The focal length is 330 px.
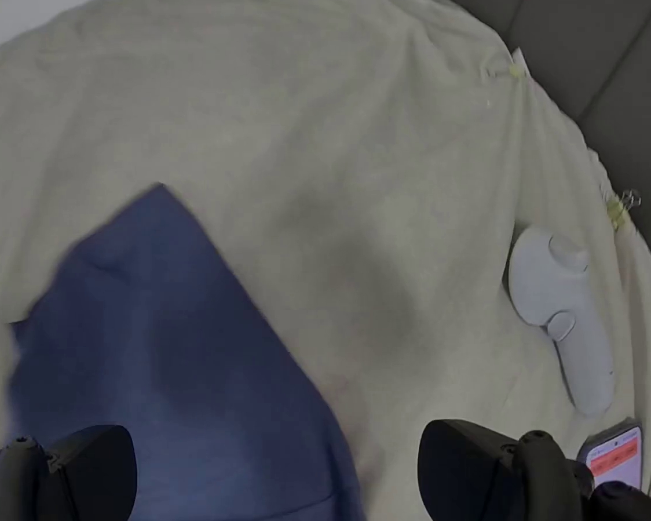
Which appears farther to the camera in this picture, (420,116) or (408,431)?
(420,116)

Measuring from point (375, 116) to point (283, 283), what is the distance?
159 mm

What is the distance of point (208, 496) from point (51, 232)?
20.2 centimetres

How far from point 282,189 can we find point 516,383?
19.3cm

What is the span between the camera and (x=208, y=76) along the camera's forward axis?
265 mm

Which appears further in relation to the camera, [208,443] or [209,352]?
[209,352]

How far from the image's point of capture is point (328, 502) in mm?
130

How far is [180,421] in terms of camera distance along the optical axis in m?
0.13

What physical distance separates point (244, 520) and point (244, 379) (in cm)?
7.0

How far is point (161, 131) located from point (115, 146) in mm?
41

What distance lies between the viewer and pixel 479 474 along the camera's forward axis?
69 mm

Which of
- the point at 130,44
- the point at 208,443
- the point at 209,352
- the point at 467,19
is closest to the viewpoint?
the point at 208,443

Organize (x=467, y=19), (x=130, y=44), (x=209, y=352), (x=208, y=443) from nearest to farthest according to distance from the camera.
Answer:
(x=208, y=443), (x=209, y=352), (x=130, y=44), (x=467, y=19)

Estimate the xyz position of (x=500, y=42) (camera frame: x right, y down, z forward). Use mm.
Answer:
(222, -264, 314)

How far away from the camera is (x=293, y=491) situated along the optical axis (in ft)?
0.42

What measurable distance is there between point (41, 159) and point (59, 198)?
2.59 inches

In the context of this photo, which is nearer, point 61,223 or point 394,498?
point 394,498

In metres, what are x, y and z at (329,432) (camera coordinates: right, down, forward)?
(0.004, 0.084, 0.147)

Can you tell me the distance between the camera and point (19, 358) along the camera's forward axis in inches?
5.04

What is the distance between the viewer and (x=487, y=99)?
0.28 metres

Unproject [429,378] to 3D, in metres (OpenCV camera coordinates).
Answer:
(0.058, 0.063, 0.168)

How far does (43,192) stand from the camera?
192mm

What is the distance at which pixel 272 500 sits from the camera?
0.407ft
